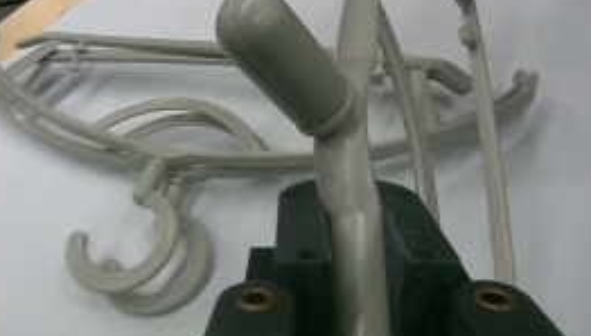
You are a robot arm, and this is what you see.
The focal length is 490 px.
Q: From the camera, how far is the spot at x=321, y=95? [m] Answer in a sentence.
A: The camera is 0.088 m from the spot at x=321, y=95.
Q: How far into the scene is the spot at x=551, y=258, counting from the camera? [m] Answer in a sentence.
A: That's 0.255 m.
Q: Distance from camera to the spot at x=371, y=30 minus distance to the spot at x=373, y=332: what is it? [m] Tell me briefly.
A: 0.036 m.
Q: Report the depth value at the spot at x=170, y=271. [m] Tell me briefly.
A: Maybe 0.280 m.
